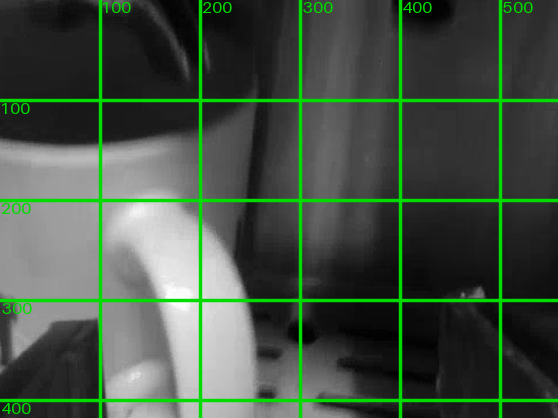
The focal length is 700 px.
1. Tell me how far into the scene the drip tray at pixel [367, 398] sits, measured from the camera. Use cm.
Around 22.0 cm.
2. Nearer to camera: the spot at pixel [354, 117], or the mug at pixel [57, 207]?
The mug at pixel [57, 207].
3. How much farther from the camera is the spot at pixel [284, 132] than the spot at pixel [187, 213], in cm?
6.1 cm behind.
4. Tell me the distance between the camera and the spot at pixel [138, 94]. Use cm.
That's 15.6 cm.
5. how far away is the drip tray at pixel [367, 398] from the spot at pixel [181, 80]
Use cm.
11.7 cm
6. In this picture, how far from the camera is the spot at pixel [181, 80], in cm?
Around 16.0 cm.
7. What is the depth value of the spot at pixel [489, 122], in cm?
Roughly 20.7 cm.
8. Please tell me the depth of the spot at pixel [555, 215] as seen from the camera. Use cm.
Roughly 22.6 cm from the viewpoint.
